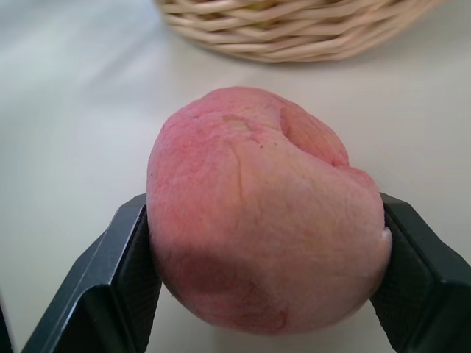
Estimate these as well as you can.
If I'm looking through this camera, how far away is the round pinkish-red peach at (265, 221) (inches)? approx. 2.2 inches
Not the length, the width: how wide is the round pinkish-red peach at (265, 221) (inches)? approx. 2.1 inches
